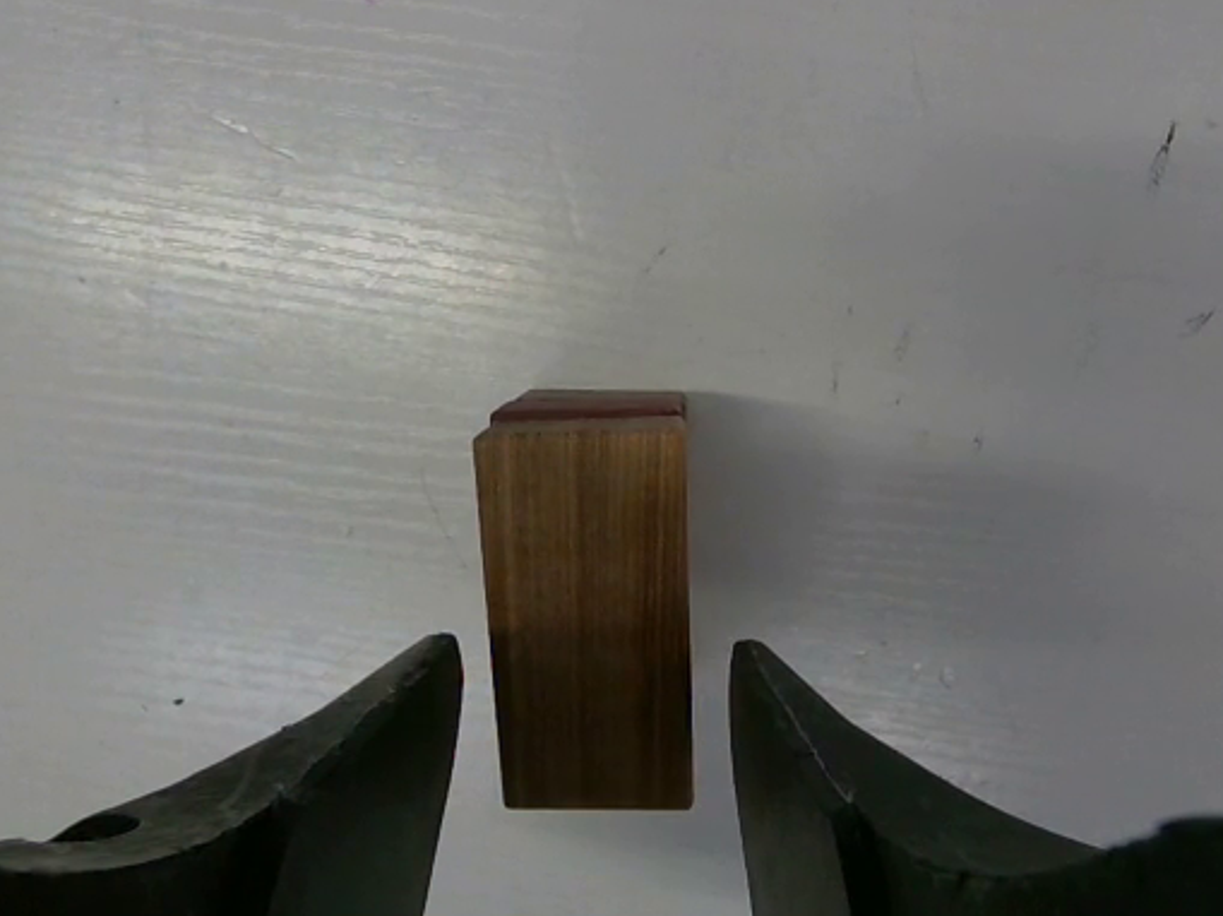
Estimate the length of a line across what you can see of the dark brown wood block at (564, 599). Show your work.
True size ≈ 3.0 cm
Edges: (485, 601), (687, 598)
Size in pixels = √((687 − 485)² + (601 − 598)²) = 202 px
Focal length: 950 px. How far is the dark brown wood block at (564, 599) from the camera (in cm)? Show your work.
Distance = focal length × true size ÷ size in pixels = 950 × 3.0 ÷ 202 = 14.1 cm
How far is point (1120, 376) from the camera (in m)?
0.167
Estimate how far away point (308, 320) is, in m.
0.174
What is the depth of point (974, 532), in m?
0.176
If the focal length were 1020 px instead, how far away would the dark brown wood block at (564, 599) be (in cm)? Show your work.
Distance = focal length × true size ÷ size in pixels = 1020 × 3.0 ÷ 202 = 15.1 cm
